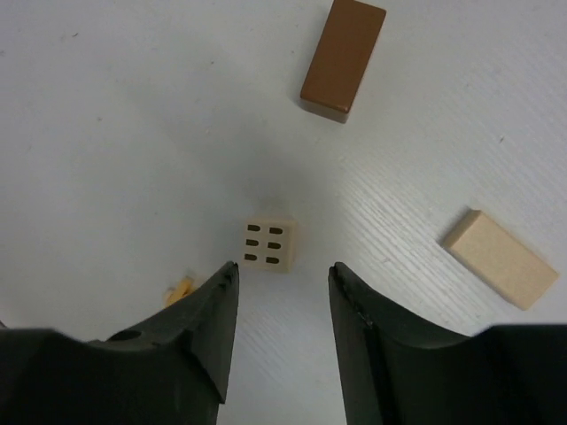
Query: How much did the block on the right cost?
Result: The photo can't tell me that.
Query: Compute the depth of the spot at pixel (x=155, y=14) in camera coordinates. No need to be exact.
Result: Depth: 23 centimetres.
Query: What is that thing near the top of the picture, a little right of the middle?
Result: It's a dark brown rectangular block.
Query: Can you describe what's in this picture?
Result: A black two-fingered gripper hovers over a pale surface with a few small objects on it, including a brown block, a tan block and a small tan piece with dark holes or spots.
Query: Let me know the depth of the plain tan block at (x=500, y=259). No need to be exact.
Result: About 20 centimetres from the camera.
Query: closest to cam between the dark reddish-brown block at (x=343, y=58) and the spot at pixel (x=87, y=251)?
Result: It looks like the dark reddish-brown block at (x=343, y=58) is nearer.
